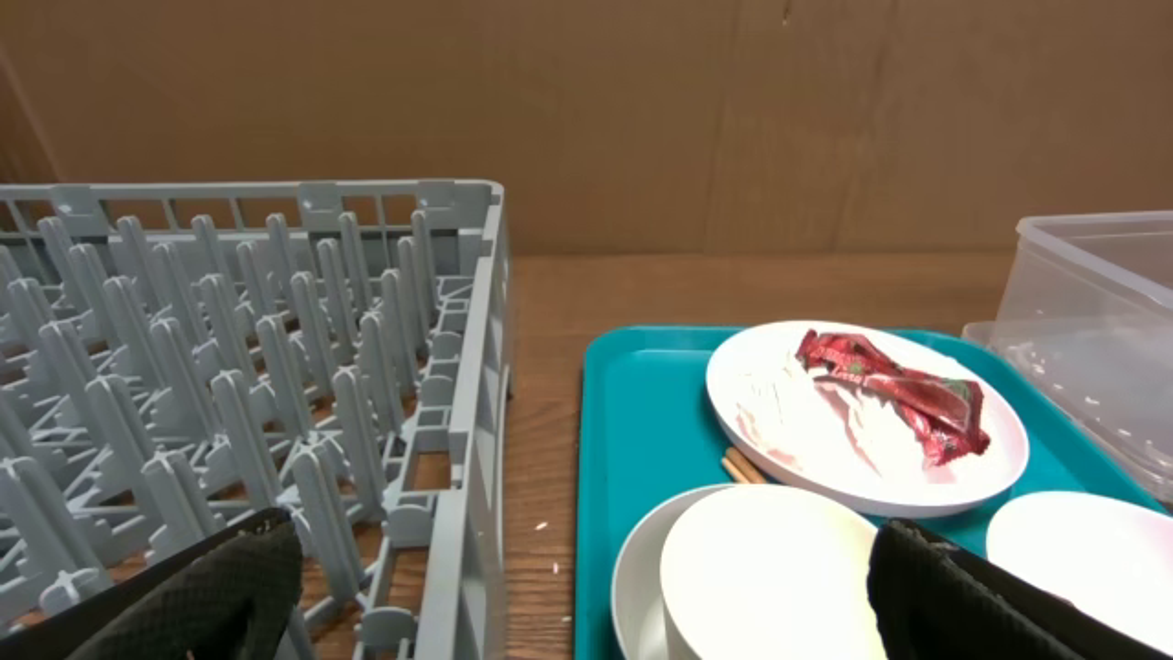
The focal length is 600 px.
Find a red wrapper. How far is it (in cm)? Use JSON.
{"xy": [939, 402], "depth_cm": 33.7}
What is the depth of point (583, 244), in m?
0.613
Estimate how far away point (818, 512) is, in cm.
20.0
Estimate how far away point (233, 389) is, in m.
0.255
